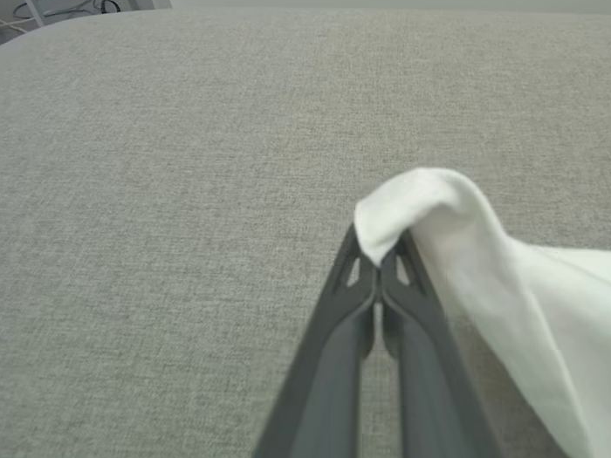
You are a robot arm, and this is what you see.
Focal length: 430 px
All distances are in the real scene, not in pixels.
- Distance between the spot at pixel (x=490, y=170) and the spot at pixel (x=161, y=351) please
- Around 15.7 centimetres.
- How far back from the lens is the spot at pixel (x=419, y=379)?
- Around 6.7 centimetres.
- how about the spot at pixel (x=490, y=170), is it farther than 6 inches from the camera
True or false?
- True.
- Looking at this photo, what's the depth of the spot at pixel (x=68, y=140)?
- Around 24.6 centimetres.
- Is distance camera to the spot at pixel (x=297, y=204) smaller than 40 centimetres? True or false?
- True.
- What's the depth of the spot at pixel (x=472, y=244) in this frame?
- Around 9.4 centimetres.
